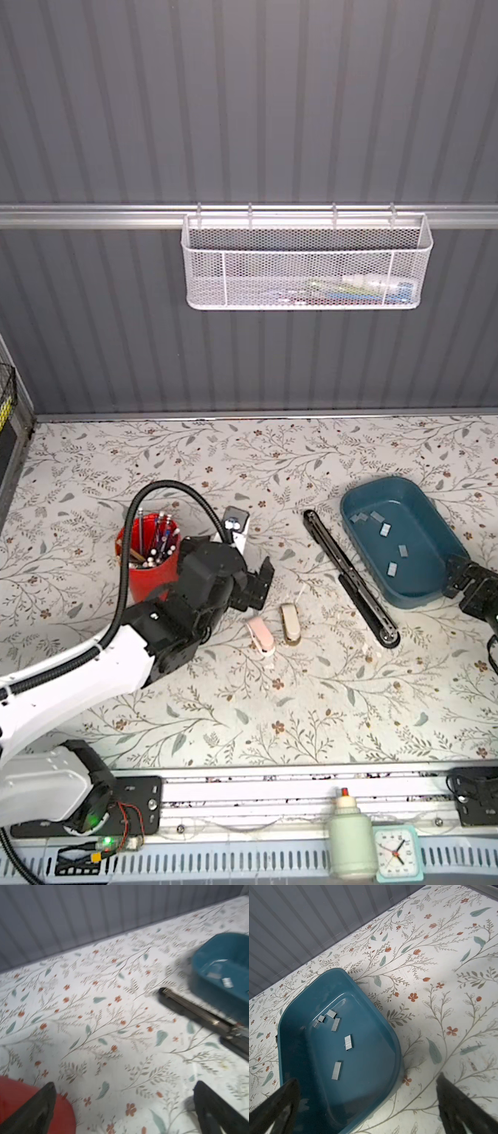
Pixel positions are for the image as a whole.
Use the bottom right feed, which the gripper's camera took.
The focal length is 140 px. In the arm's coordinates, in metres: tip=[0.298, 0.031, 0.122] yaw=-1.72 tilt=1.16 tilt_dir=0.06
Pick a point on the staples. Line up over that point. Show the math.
Staples: at (348, 1042)
Where the gripper would land: (405, 1100)
Error right in the picture ≈ -0.086 m
Error up in the picture ≈ 0.085 m
Picture right, in the arm's axes = (cos(yaw), sin(yaw)) = (cos(-1.72), sin(-1.72)) = (-0.149, -0.989)
Picture up, in the arm's axes = (-sin(yaw), cos(yaw)) = (0.989, -0.149)
Move = error right × picture right + error up × picture up = -0.086 × (-0.149, -0.989) + 0.085 × (0.989, -0.149) = (0.097, 0.072) m
New position = tip + move = (0.298, 0.031) + (0.097, 0.072) = (0.395, 0.103) m
Distance to move = √(0.097² + 0.072²) = 0.121 m
Lined up before moving (within 0.02 m)? 0.121 ≥ 0.02, so no
